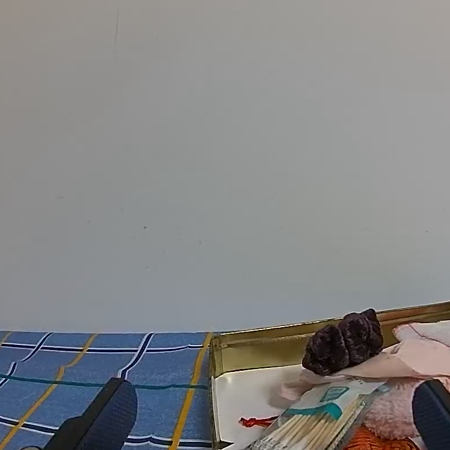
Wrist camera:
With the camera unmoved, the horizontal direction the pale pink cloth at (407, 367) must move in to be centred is left.
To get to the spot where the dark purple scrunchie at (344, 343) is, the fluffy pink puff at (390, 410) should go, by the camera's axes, 27 millimeters to the left, 40 millimeters up and 15 millimeters forward.
